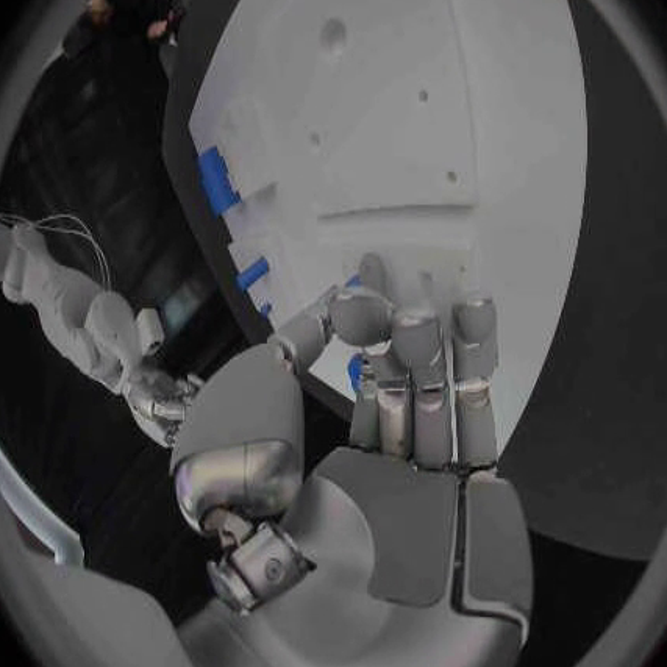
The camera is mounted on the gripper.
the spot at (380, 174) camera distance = 9.8 centimeters
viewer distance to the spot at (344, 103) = 8.7 centimeters
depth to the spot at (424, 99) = 6.3 centimeters
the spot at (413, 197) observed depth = 9.3 centimeters
